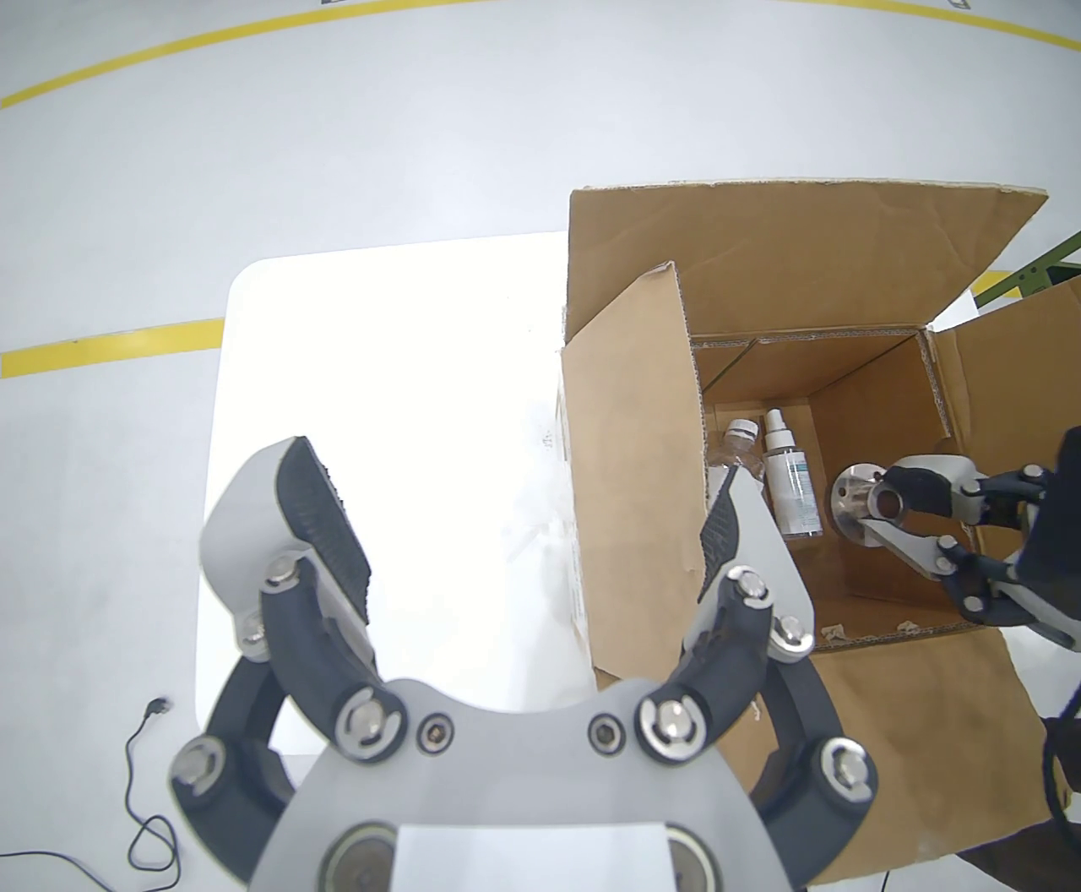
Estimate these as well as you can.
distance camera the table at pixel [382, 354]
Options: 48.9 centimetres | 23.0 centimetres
48.9 centimetres
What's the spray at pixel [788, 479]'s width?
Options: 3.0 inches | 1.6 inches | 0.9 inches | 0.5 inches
1.6 inches
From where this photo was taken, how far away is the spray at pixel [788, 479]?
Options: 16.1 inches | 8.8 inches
16.1 inches
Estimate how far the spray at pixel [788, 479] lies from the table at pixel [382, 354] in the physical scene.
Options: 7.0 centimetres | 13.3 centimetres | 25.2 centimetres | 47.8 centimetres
47.8 centimetres
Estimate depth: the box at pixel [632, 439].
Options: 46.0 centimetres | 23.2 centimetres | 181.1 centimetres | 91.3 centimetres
23.2 centimetres
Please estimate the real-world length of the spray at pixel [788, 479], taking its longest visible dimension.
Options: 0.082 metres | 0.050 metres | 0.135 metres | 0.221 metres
0.135 metres
